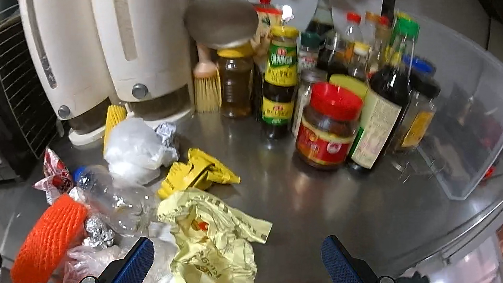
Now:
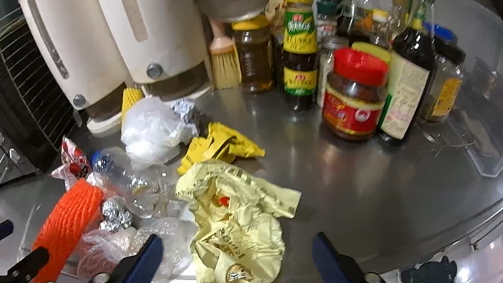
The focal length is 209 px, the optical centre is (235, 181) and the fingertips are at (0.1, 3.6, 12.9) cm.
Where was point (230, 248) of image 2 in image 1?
[209, 269]
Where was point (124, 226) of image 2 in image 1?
[107, 244]
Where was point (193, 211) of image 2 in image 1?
[173, 234]
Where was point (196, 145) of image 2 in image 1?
[176, 169]
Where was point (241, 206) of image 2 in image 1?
[219, 231]
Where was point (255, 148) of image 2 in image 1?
[231, 175]
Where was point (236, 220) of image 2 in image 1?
[213, 243]
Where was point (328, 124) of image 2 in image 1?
[301, 154]
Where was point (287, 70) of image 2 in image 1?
[266, 100]
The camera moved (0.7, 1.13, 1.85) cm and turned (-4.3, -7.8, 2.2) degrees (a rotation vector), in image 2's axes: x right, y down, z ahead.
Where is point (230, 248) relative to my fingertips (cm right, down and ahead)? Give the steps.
Match in image 1: (209, 269)
Lens distortion: too large to triangulate
Estimated depth ≈ 15.1 cm
Right of the camera ≈ -0.4 cm
Down from the camera ≈ 5.0 cm
Offset = (right, down, depth) − fingertips = (-0.4, 5.0, 15.1) − (0.1, 3.6, 12.9) = (-0.5, 1.4, 2.2) cm
If I closed now, would that point be between the fingertips? no
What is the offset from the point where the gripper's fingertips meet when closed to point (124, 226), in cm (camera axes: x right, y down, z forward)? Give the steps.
Match in image 1: (107, 244)
Lens distortion: too large to triangulate
Estimated depth ≈ 21.1 cm
Right of the camera ≈ -12.7 cm
Down from the camera ≈ 5.2 cm
Offset = (right, down, depth) − fingertips = (-12.7, 5.2, 21.1) − (0.1, 3.6, 12.9) = (-12.8, 1.6, 8.2) cm
If I closed now, would that point be between the fingertips? no
